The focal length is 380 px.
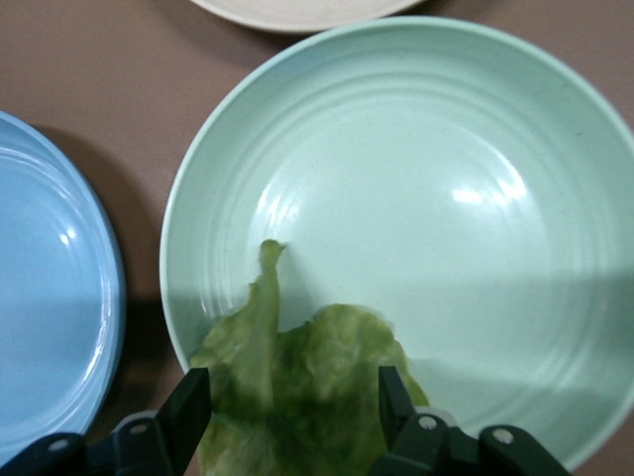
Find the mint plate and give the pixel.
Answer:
(446, 149)

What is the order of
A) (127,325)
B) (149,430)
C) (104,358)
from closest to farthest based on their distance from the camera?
1. (149,430)
2. (104,358)
3. (127,325)

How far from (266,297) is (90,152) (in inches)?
5.35

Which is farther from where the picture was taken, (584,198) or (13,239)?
(13,239)

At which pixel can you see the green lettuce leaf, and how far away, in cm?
(297, 398), 15.3 cm

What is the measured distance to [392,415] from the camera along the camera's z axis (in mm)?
123

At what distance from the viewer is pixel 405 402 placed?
0.409 feet

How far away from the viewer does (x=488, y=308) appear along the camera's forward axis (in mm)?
167

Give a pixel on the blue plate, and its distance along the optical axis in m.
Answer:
(41, 297), 0.212 m

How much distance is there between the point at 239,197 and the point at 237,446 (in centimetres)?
10.4

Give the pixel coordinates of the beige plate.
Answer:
[297, 8]

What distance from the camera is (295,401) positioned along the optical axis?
153 millimetres

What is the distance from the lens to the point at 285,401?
153 mm

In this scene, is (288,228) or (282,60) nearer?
(282,60)

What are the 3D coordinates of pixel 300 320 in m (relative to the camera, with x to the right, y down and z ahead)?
(-0.009, 0.038, 0.181)

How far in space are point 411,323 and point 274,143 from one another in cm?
10.3

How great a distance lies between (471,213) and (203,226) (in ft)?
0.393

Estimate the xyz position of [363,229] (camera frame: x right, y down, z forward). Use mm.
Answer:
(20, -5, 177)

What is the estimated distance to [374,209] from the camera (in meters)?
0.176

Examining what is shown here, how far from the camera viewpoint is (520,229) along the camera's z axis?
0.166m

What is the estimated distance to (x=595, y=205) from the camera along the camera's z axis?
0.152m
